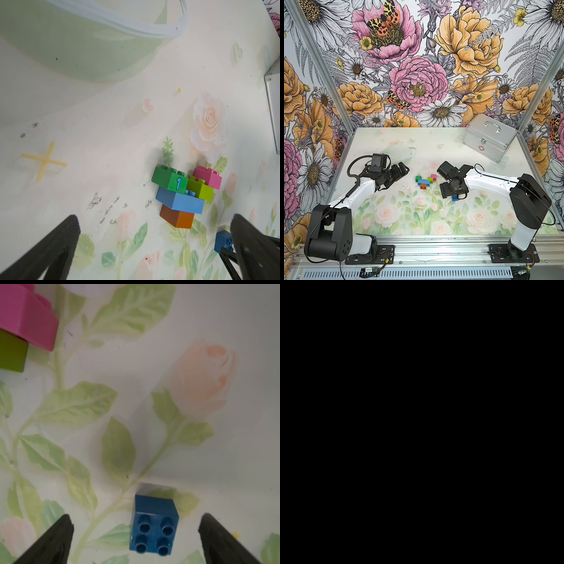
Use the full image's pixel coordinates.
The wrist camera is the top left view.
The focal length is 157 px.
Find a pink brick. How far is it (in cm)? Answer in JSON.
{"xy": [207, 177], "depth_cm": 23.8}
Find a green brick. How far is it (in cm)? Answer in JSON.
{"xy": [167, 179], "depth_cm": 18.7}
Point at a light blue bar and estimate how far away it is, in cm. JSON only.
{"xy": [180, 201], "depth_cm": 19.5}
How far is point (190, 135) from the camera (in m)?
0.249
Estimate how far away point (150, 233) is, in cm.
21.1
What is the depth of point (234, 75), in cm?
32.3
